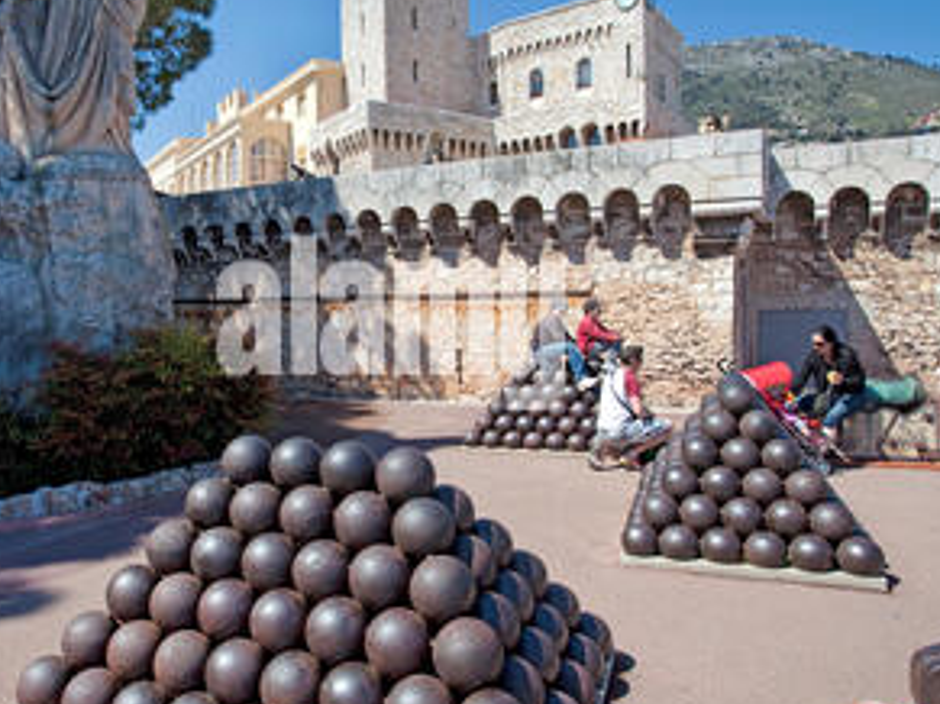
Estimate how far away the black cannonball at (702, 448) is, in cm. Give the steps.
Edge pixels: (700, 430), (700, 472)
Real size ≈ 26.9 cm
Size in pixels = 472 − 430 = 42 px
Focal length ≈ 690 px
Distance from the camera = focal length × real size ÷ size in pixels = 690 × 26.9 ÷ 42 = 441.9 cm
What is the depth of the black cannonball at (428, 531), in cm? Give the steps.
Edge pixels: (391, 528), (457, 528)
Real size ≈ 22.6 cm
Size in pixels = 457 − 391 = 66 px
Distance from the camera = focal length × real size ÷ size in pixels = 690 × 22.6 ÷ 66 = 236.3 cm
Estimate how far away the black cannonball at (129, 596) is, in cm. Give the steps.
Edge pixels: (129, 563), (129, 621)
Real size ≈ 22.4 cm
Size in pixels = 621 − 563 = 58 px
Distance from the camera = focal length × real size ÷ size in pixels = 690 × 22.4 ÷ 58 = 266.5 cm
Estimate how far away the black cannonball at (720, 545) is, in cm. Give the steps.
Edge pixels: (699, 545), (742, 545)
Real size ≈ 26.7 cm
Size in pixels = 742 − 699 = 43 px
Distance from the camera = focal length × real size ÷ size in pixels = 690 × 26.7 ÷ 43 = 428.4 cm
